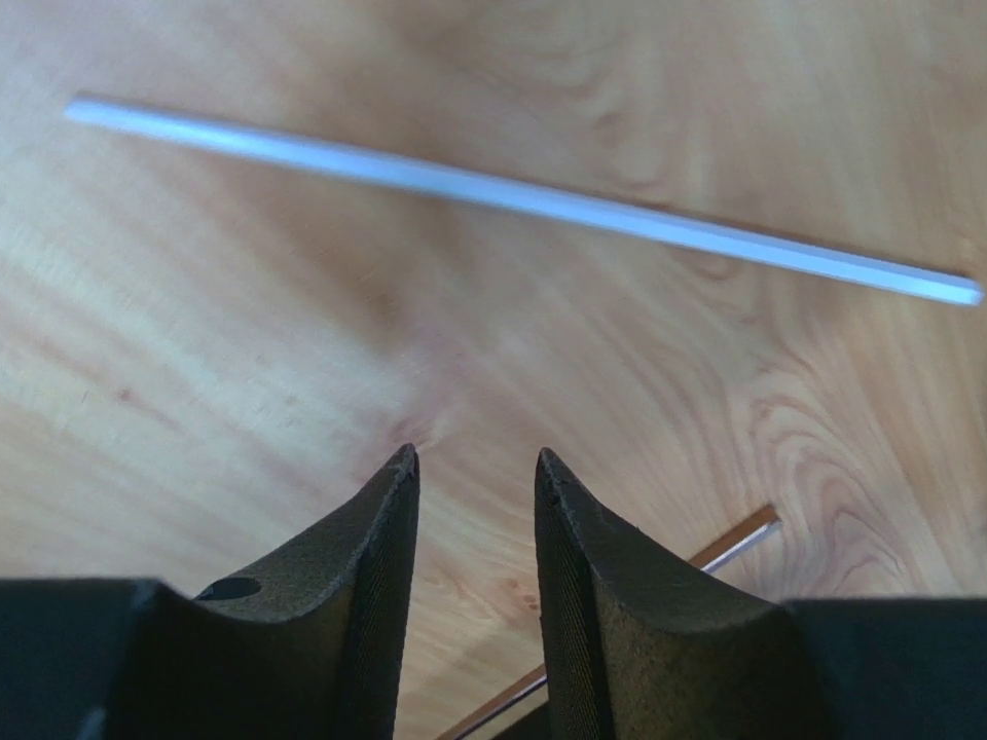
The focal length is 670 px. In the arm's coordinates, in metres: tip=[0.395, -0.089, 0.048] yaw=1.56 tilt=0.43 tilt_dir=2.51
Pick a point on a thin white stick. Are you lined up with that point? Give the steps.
Thin white stick: pixel (523, 196)
Going straight down, the gripper lands at: (445, 386)
Gap right in the image ≈ 0.017 m
Gap up in the image ≈ 0.050 m
Image right, in the arm's axes = (cos(yaw), sin(yaw)) = (cos(1.56), sin(1.56)) = (0.011, 1.000)
Image up, in the arm's axes = (-sin(yaw), cos(yaw)) = (-1.000, 0.011)
Move = gap right * image right + gap up * image up = 0.017 * (0.011, 1.000) + 0.050 * (-1.000, 0.011) = (-0.050, 0.018) m
New position = tip + move = (0.395, -0.089) + (-0.050, 0.018) = (0.345, -0.071) m
Distance to move = sqrt((-0.050)^2 + 0.018^2) = 0.053 m
Lined up (within 0.02 m)? 0.053 >= 0.02, so no
